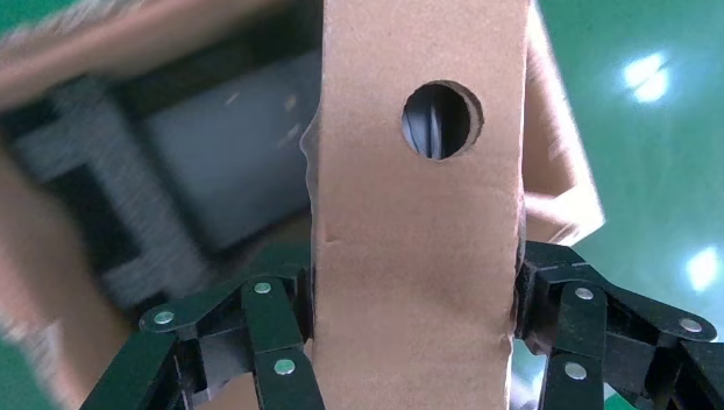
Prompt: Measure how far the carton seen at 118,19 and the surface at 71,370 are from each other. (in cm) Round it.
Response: 23

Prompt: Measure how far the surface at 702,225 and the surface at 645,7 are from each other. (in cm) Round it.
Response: 33

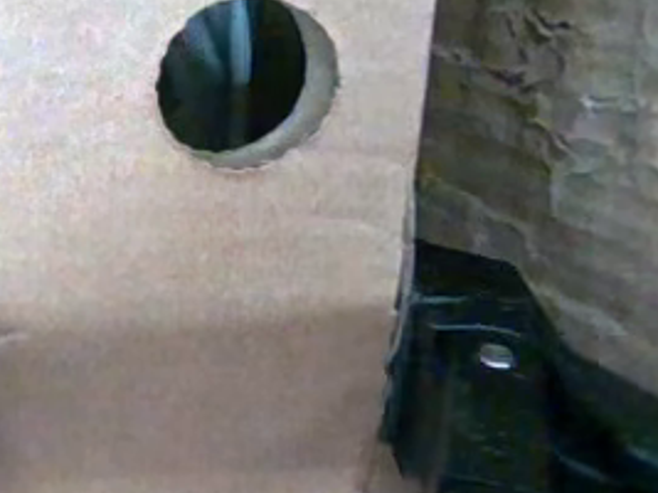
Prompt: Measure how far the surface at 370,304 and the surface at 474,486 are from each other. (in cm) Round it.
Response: 3

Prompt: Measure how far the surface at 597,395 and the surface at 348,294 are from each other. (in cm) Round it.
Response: 3

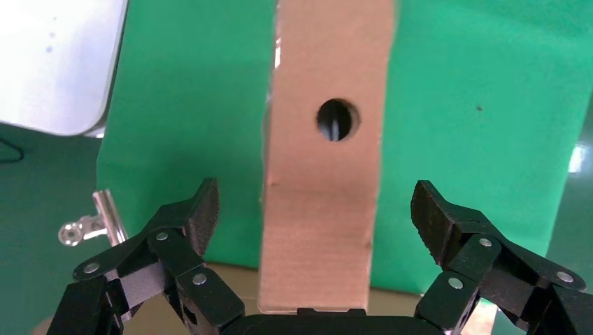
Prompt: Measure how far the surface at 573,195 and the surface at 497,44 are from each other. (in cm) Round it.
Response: 23

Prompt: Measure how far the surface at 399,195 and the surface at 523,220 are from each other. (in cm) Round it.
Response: 17

